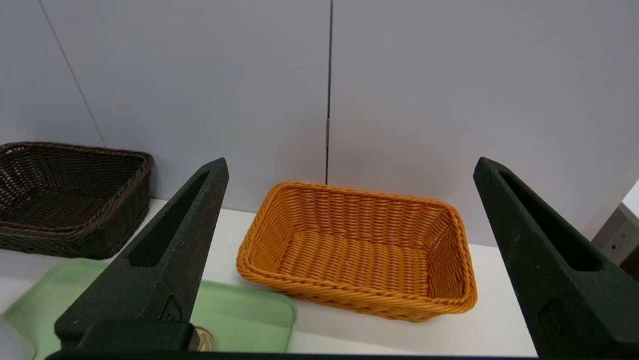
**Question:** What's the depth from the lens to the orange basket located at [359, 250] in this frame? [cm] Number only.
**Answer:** 53.2

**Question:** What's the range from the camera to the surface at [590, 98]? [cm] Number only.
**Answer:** 39.3

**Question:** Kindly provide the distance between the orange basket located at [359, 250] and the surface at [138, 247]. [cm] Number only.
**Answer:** 47.6

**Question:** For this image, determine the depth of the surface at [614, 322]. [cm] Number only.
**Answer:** 6.1

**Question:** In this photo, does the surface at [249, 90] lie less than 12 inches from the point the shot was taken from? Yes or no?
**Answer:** No.

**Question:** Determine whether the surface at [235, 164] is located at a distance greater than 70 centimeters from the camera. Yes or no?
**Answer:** No.

